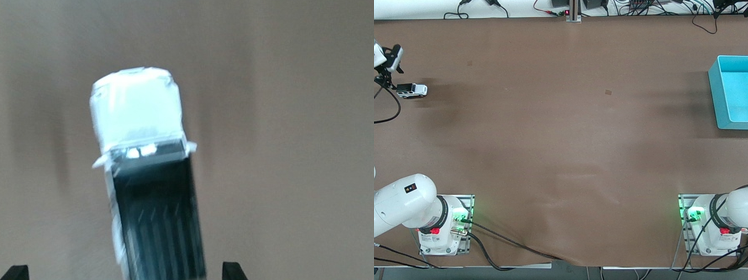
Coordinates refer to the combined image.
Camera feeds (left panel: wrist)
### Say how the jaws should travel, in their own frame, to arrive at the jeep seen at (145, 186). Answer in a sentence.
The displacement from the fingertips to the jeep seen at (145, 186) in the end-effector frame is 0.9 centimetres to the right, 4.8 centimetres up and 2.1 centimetres back.

